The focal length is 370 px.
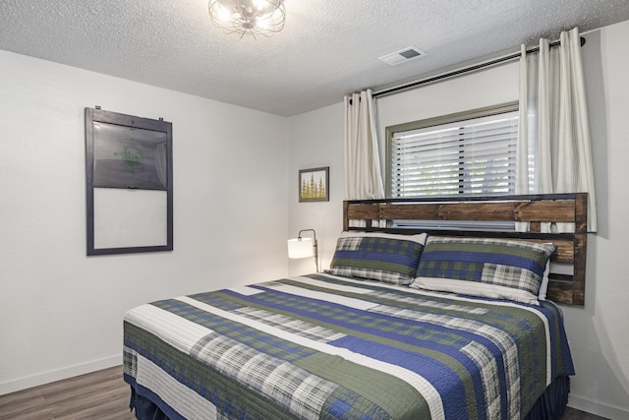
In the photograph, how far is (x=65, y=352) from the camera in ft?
9.52

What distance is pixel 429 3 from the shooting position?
2064 mm

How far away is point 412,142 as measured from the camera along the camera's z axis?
3428 mm

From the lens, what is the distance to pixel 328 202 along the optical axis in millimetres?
4062

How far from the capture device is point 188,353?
5.23 feet

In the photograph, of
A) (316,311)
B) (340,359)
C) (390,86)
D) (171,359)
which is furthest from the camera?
(390,86)

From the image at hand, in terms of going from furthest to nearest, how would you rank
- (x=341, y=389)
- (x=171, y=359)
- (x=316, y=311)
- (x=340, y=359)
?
1. (x=316, y=311)
2. (x=171, y=359)
3. (x=340, y=359)
4. (x=341, y=389)

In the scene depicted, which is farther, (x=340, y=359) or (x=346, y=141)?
(x=346, y=141)

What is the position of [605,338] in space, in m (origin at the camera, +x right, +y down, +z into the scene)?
(1.84, 0.81, 2.32)

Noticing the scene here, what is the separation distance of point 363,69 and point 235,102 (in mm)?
1525

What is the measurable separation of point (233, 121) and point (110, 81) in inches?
48.1

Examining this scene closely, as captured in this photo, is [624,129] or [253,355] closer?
[253,355]

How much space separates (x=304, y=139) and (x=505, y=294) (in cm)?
281

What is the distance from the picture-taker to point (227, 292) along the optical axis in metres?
2.48

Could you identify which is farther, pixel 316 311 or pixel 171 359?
pixel 316 311

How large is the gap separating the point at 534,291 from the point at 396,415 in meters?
1.56

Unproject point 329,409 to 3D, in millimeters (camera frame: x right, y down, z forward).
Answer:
(45, 590, 1087)

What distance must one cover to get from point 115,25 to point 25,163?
1309 mm

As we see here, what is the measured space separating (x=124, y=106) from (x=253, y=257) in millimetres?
1971

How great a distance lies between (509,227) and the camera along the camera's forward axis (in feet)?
9.05

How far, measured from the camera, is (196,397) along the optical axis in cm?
153

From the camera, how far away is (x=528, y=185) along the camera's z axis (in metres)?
2.58

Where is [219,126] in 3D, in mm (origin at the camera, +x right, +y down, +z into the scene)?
(-1001, -882, 3881)
